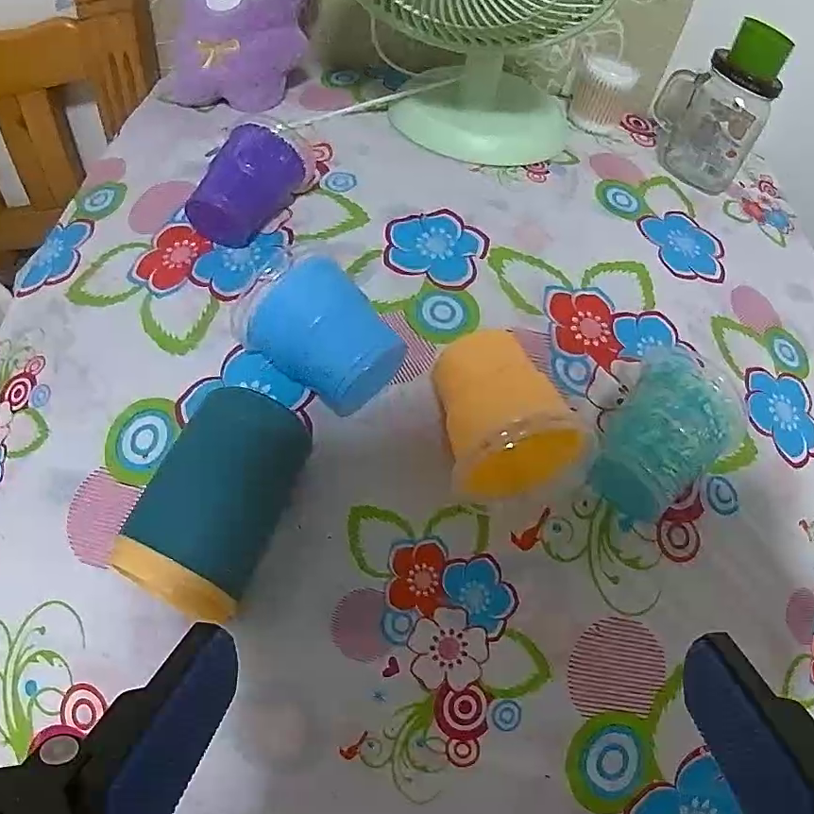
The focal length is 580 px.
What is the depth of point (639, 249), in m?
0.44
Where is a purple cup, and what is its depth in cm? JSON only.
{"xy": [245, 187], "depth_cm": 34.4}
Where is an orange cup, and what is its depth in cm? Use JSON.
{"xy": [505, 414], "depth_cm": 27.0}
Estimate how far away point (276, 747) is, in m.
0.25
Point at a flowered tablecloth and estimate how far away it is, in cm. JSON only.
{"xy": [453, 659], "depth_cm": 28.2}
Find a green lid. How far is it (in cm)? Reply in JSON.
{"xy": [761, 49], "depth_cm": 36.0}
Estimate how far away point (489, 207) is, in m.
0.43
